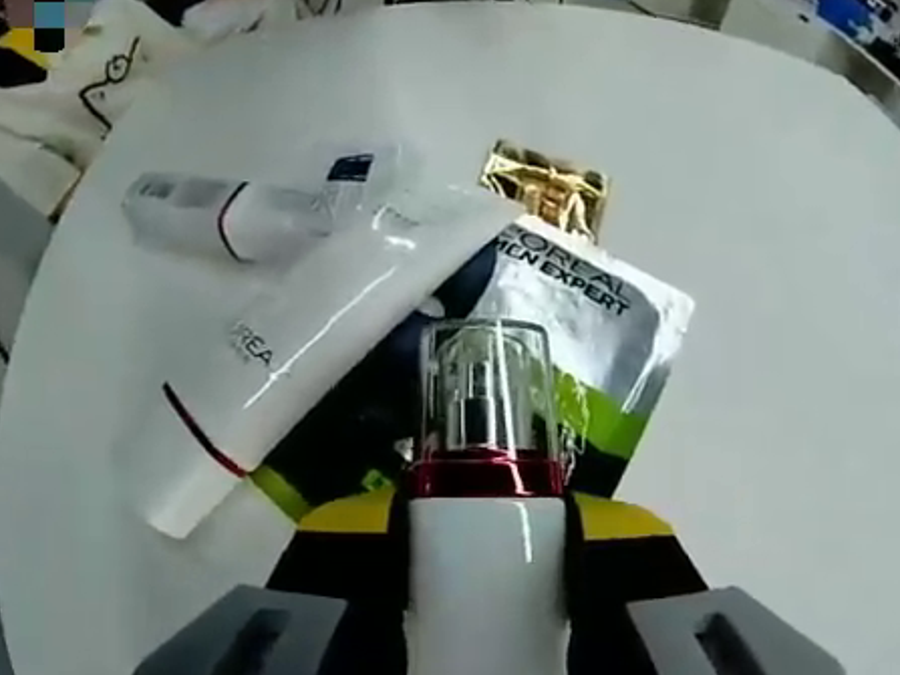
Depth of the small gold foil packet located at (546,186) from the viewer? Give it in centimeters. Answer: 20.8
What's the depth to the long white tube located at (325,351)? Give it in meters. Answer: 0.129
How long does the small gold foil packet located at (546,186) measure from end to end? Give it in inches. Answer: 2.6
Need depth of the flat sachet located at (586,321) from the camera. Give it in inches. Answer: 6.5
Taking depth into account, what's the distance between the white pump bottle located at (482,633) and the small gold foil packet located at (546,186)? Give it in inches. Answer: 7.5
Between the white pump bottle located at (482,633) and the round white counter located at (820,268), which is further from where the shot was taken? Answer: round white counter
